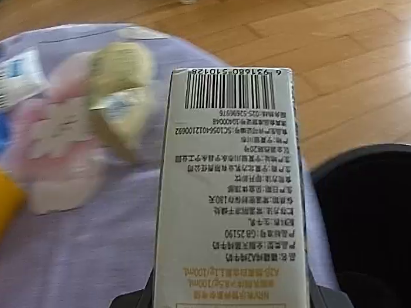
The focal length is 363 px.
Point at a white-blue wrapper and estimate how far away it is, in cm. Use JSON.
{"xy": [4, 78], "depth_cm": 27.2}
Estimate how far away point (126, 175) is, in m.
0.216
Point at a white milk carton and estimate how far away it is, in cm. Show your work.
Pixel: (230, 242)
Endpoints: (153, 272), (308, 277)
Size in pixels = sqrt((308 - 153)**2 + (277 - 272)**2) = 155 px
True size ~ 3.7 cm
Distance from the camera = focal length * true size / size in pixels = 363 * 3.7 / 155 = 8.7 cm
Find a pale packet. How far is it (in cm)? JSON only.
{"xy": [118, 101], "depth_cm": 22.1}
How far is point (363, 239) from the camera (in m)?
0.434
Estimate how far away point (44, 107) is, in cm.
26.9
